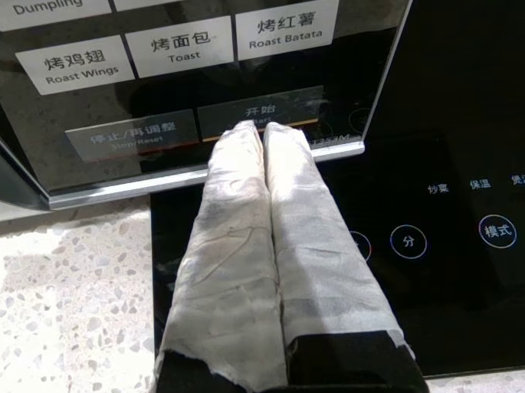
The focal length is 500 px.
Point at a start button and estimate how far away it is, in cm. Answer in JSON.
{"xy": [260, 112], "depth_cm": 13.5}
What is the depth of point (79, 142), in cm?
13.5
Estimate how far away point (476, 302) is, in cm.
16.5
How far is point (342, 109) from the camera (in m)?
0.141
